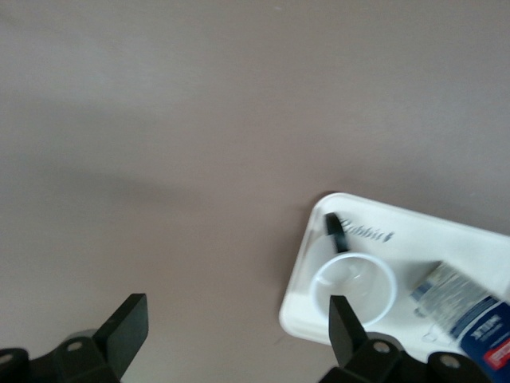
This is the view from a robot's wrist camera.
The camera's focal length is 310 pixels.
Side of the gripper the cup seen at (352, 289) is on (as seen in the image): right
camera-frame move from the cup seen at (352, 289) to the tray seen at (414, 232): 0.080 m right, 0.080 m up and 0.013 m back
